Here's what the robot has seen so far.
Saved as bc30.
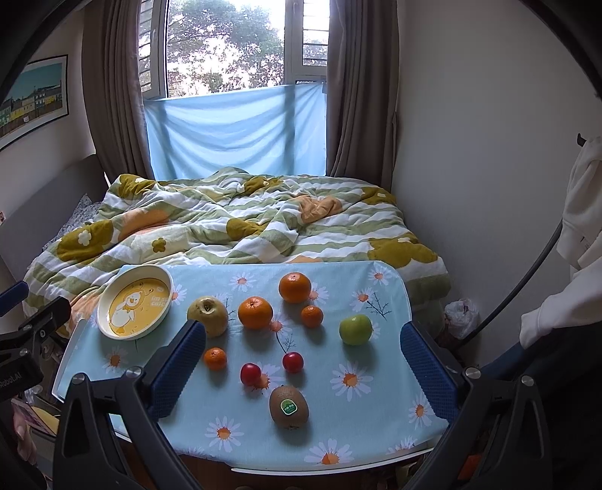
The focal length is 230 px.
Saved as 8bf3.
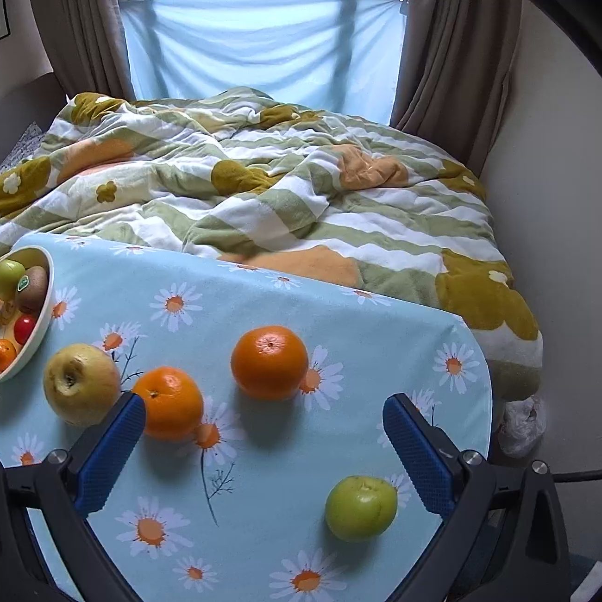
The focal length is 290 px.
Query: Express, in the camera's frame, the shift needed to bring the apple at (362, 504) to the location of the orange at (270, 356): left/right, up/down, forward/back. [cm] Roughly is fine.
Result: Left: 6 cm; up: 10 cm; forward: 5 cm.
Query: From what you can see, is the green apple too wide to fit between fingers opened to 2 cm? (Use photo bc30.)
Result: Yes.
